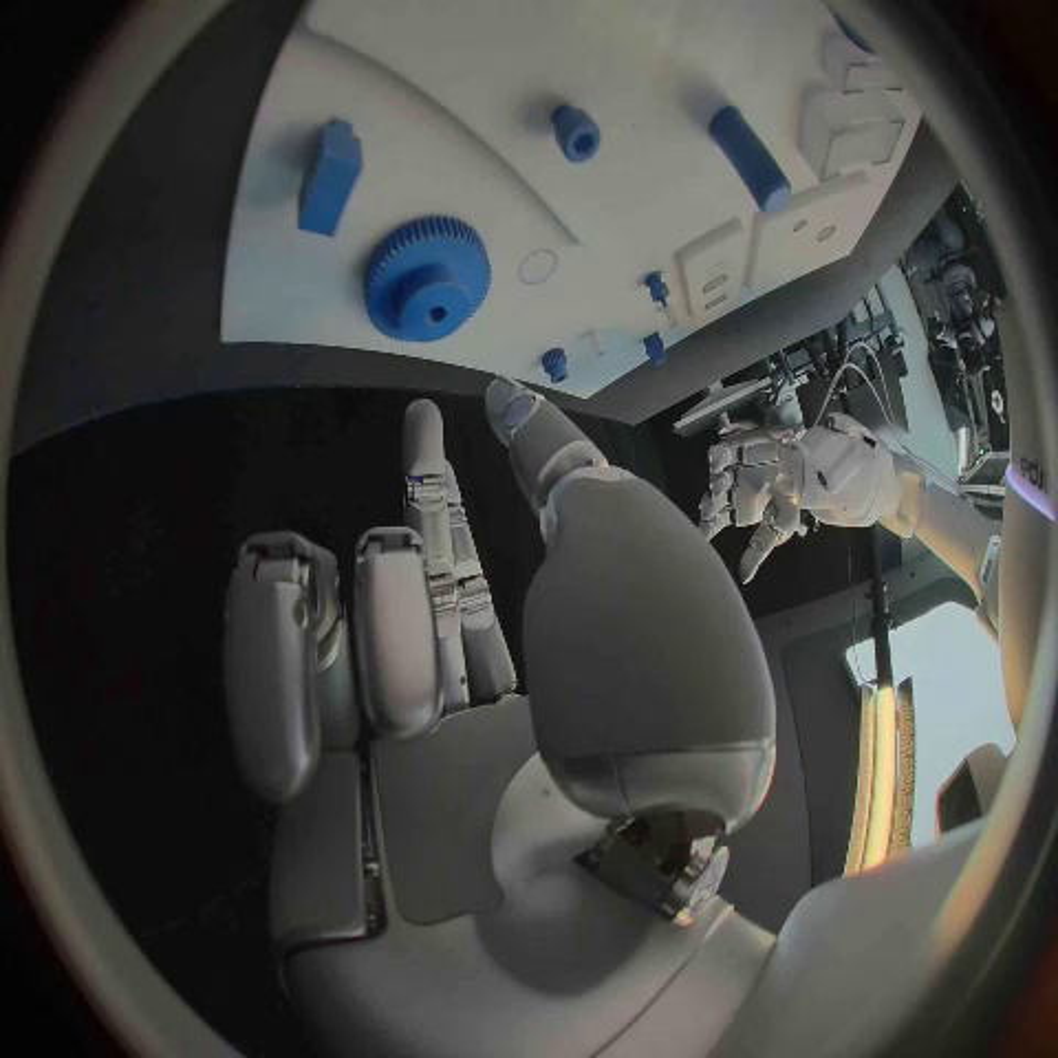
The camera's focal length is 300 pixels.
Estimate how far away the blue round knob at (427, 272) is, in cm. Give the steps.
True size: about 4.7 cm
Edges: (427, 219), (427, 340)
Apparent size = 340 - 219 = 121 px
Depth = focal length * true size / apparent size = 300 * 4.7 / 121 = 11.7 cm
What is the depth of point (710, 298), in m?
0.213
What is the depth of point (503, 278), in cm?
14.9
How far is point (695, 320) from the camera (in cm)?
25.8
